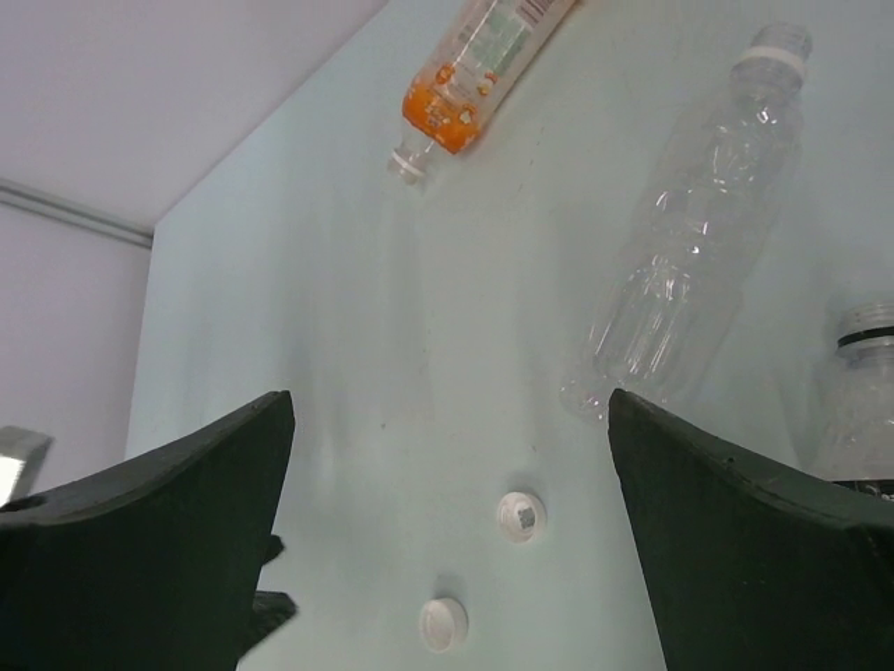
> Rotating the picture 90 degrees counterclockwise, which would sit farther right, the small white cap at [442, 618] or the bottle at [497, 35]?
the small white cap
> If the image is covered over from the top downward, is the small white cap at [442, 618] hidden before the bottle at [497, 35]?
no
